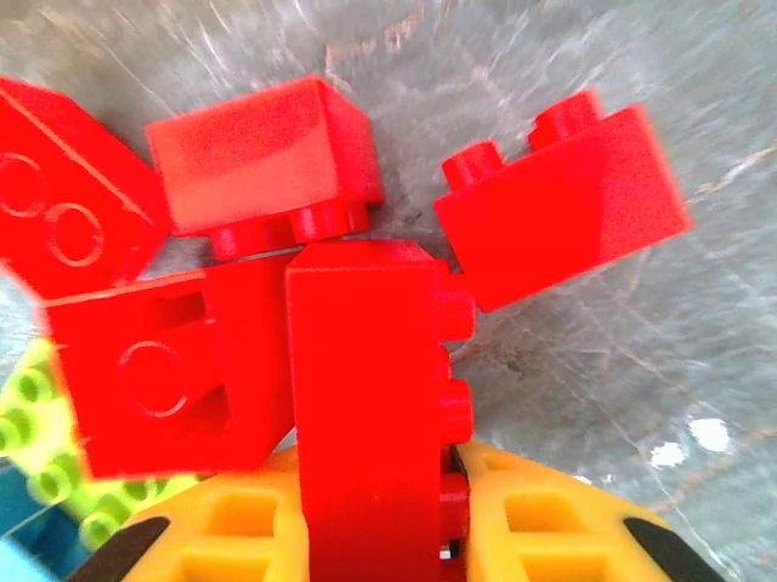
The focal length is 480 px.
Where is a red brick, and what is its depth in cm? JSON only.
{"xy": [366, 401], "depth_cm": 6.1}
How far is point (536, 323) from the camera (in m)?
0.102
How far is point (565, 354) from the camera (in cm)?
10.2
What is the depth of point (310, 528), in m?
0.062
